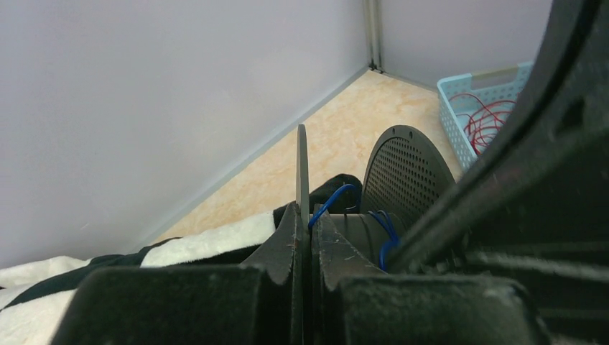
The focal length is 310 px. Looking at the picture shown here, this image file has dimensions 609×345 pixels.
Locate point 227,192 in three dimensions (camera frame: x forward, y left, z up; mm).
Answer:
(635, 168, -40)

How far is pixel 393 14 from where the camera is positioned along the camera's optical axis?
0.724 m

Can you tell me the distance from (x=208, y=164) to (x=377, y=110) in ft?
1.270

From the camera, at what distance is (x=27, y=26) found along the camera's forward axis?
383 mm

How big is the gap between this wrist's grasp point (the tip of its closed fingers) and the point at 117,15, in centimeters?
46.5

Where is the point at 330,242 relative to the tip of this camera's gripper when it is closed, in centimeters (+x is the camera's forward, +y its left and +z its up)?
(-5.8, -0.6, -0.1)

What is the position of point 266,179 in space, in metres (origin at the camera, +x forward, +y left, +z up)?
(0.633, 0.087, -0.014)

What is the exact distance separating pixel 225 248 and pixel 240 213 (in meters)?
0.272

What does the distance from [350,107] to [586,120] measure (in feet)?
2.200

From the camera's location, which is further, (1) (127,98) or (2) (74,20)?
(1) (127,98)

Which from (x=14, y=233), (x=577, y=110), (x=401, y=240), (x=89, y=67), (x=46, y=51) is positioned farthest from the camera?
(x=14, y=233)

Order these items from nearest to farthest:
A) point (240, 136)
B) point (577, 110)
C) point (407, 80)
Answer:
point (577, 110) < point (240, 136) < point (407, 80)

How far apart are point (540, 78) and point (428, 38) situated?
0.702 m

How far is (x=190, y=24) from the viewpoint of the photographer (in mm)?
507

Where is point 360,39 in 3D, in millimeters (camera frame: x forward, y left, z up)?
(788, -131, 340)

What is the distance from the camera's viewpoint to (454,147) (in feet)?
1.822

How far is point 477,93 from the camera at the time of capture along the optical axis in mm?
592

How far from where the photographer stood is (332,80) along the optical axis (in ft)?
2.576

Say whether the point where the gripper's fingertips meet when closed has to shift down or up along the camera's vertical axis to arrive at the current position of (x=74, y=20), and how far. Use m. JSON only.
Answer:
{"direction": "up", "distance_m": 0.222}

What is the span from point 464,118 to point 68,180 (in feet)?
2.336

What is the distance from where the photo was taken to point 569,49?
0.079 m

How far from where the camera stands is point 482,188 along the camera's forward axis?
8.9 cm

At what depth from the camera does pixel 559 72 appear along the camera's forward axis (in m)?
0.080

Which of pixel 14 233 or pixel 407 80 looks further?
pixel 407 80

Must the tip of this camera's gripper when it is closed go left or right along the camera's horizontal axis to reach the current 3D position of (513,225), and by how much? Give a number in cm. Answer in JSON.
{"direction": "right", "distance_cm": 5.7}

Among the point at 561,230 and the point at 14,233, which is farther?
the point at 14,233

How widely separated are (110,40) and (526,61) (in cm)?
71.4
